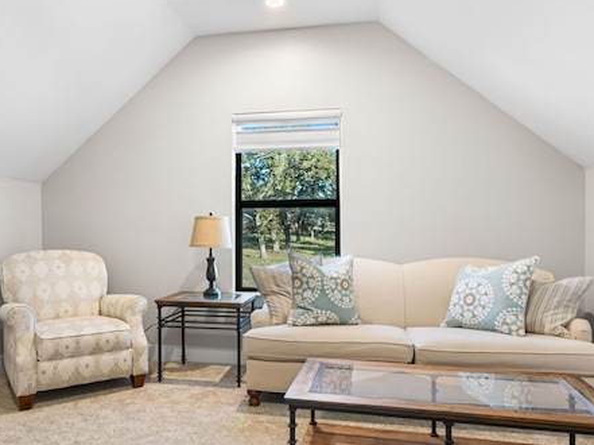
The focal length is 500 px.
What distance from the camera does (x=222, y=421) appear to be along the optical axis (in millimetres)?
2825

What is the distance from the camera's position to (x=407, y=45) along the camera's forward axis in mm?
3972

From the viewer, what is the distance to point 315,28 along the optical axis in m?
4.09

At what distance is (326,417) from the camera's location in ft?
9.61

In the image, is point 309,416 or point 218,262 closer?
point 309,416

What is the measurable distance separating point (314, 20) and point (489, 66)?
4.58 ft

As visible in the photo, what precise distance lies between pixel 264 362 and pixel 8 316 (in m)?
1.61

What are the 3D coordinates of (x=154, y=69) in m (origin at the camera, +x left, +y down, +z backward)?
(1.19, -1.27, -4.12)

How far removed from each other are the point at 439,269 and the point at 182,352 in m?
2.09

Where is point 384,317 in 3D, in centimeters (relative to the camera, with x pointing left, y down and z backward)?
(-60, 66, -354)

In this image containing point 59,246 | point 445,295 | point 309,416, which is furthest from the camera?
point 59,246

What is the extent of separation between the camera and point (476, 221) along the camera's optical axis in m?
3.88

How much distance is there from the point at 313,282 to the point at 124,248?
5.96 feet

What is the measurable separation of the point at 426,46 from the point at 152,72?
85.5 inches

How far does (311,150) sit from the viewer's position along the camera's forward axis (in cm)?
419

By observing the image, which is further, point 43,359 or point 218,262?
point 218,262

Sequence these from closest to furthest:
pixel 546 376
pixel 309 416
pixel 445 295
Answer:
pixel 546 376, pixel 309 416, pixel 445 295

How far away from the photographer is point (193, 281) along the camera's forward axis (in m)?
4.09

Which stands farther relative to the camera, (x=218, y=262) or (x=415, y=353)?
(x=218, y=262)

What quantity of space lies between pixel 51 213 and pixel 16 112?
1.24 meters

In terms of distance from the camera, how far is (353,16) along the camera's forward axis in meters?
3.92

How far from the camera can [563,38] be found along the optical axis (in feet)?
8.11

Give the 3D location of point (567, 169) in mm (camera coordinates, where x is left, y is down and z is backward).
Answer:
(-1937, -381, -3816)
